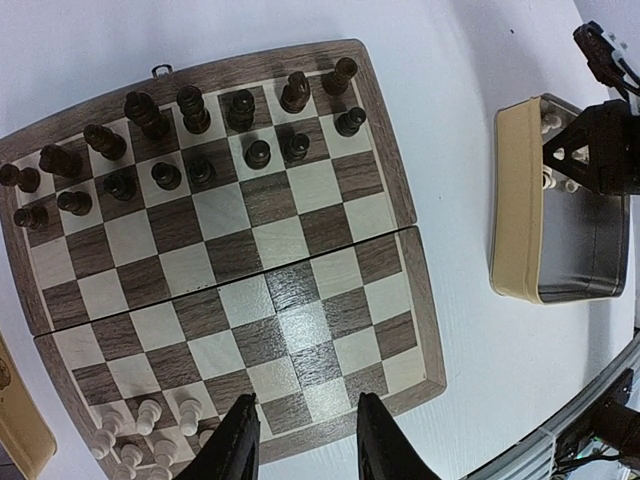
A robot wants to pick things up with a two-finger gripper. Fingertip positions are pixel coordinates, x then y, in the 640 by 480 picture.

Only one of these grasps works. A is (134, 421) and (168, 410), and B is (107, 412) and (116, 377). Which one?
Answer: A

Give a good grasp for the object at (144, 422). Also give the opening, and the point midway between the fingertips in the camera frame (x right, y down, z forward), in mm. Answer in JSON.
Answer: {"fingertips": [[131, 397], [168, 426]], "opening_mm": 32, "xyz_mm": [-109, 120, 191]}

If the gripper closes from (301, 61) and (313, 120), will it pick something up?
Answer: No

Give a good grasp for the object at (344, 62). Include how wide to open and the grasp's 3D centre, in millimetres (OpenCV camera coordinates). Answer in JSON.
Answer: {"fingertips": [[334, 52], [337, 114]], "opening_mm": 47, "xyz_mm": [17, -101, 211]}

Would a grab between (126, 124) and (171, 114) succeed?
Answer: Yes

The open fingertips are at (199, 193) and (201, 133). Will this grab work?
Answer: No

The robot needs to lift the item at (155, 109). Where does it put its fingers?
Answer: [[146, 148], [154, 91]]

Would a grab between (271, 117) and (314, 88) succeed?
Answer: Yes

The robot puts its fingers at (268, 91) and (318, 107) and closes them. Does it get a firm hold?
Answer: Yes

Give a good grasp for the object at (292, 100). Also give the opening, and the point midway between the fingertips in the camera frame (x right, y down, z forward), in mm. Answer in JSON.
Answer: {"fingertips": [[269, 112], [312, 89]], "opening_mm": 33, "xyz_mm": [-12, -84, 204]}

